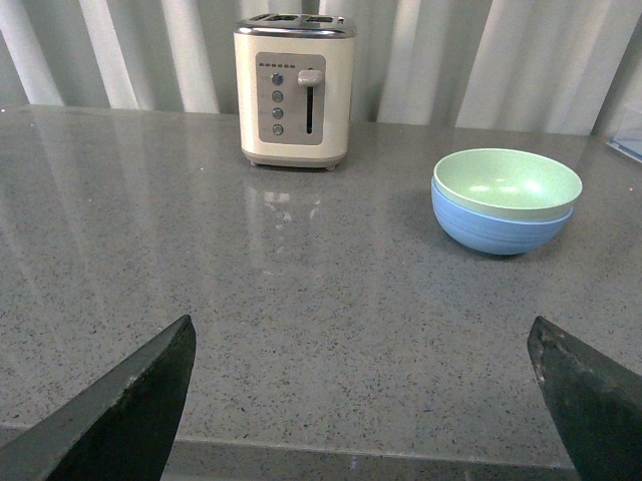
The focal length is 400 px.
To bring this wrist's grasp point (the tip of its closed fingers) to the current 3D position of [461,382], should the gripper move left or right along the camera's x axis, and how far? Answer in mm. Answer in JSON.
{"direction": "right", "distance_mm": 86}

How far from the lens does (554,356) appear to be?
90 millimetres

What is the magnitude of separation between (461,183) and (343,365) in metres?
0.267

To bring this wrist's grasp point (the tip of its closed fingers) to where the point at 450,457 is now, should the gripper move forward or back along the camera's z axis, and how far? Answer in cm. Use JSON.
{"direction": "forward", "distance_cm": 12.3}

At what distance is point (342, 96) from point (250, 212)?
19.2 centimetres

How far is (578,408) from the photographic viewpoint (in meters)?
0.083

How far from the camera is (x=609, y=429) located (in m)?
0.076

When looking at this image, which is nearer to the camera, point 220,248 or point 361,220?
point 220,248

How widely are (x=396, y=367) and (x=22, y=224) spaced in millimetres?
412

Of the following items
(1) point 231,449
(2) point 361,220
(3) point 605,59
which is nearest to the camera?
(1) point 231,449

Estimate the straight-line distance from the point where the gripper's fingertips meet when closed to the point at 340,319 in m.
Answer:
0.218

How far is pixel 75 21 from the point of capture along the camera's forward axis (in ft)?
2.474

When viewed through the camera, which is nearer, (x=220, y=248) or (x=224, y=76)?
(x=220, y=248)

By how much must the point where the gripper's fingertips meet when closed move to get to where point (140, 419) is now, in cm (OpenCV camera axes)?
(-4.3, 1.1, -2.7)

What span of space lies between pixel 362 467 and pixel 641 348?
0.237m

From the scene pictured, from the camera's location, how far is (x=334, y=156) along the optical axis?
548 mm

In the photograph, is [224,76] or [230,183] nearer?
[230,183]

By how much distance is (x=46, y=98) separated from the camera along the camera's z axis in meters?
0.818

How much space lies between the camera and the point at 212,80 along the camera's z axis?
78.6 centimetres

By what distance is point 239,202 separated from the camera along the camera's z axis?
0.481m

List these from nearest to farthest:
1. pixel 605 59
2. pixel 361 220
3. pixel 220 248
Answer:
pixel 220 248 < pixel 361 220 < pixel 605 59

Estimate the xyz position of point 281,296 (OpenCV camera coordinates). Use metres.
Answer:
(-0.033, 0.042, 0.338)

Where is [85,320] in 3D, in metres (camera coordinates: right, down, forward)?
(-0.181, 0.057, 0.305)

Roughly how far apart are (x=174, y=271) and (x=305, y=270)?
119 millimetres

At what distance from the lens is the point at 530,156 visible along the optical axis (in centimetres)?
42.6

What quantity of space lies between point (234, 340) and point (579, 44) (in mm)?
795

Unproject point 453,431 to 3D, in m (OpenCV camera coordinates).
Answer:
(0.080, 0.111, 0.238)
